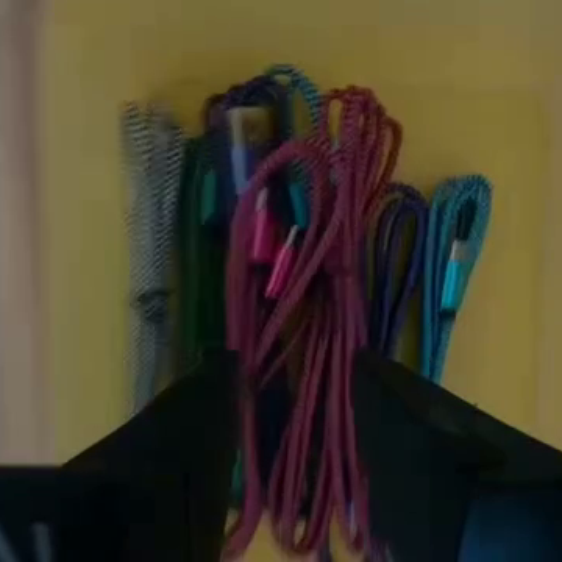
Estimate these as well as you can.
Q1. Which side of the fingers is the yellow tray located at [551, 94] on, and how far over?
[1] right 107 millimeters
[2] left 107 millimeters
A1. 1

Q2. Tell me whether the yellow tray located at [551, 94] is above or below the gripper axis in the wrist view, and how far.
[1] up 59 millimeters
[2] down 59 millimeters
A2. 1

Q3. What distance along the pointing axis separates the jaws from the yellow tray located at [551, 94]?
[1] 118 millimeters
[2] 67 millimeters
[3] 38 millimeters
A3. 1

